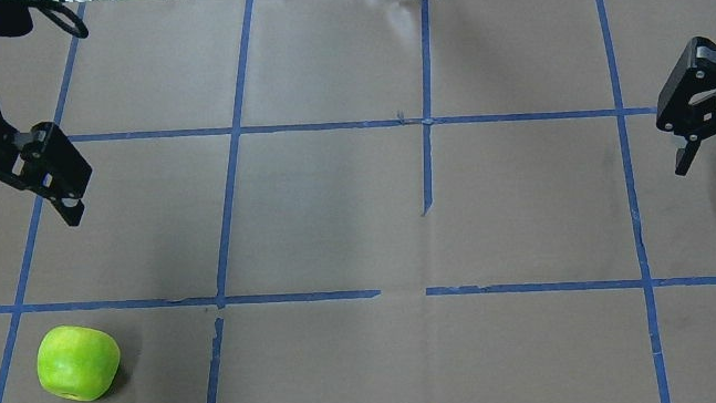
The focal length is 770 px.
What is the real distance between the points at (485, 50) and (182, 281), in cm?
49.7
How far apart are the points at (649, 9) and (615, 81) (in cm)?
13.2
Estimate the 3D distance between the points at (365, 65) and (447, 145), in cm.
17.6
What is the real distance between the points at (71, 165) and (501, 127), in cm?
54.6
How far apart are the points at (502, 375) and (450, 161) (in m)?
0.284
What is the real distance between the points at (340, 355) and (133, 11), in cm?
61.2
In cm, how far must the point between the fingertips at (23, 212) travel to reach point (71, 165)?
8.9
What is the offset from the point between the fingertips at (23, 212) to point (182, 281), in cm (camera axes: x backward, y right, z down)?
-25.8, 5.5, 5.1
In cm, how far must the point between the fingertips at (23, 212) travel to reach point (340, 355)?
35.0
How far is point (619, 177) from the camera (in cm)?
93.7
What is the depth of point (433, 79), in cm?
100.5
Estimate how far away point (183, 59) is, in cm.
104.6
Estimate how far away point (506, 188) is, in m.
0.939
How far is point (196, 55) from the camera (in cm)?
104.8
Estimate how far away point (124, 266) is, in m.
0.921
